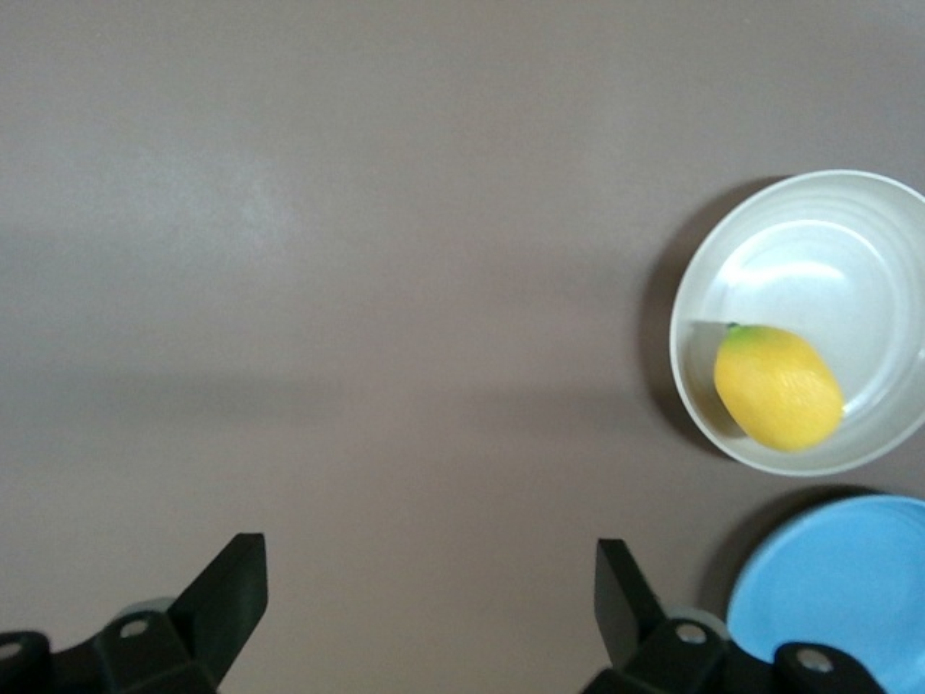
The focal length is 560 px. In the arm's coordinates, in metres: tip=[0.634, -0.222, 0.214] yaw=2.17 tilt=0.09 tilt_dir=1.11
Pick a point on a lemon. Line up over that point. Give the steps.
Lemon: pixel (778, 389)
Going straight down, the gripper lands at: (437, 393)
Error right in the picture ≈ 0.198 m
Error up in the picture ≈ 0.011 m
Picture right, in the arm's axes = (cos(yaw), sin(yaw)) = (cos(2.17), sin(2.17)) = (-0.564, 0.826)
Picture up, in the arm's axes = (-sin(yaw), cos(yaw)) = (-0.826, -0.564)
Move = error right * picture right + error up * picture up = 0.198 * (-0.564, 0.826) + 0.011 * (-0.826, -0.564) = (-0.121, 0.157) m
New position = tip + move = (0.634, -0.222) + (-0.121, 0.157) = (0.513, -0.065) m
Distance to move = sqrt((-0.121)^2 + 0.157^2) = 0.198 m
Lined up before moving (within 0.02 m)? 0.198 >= 0.02, so no
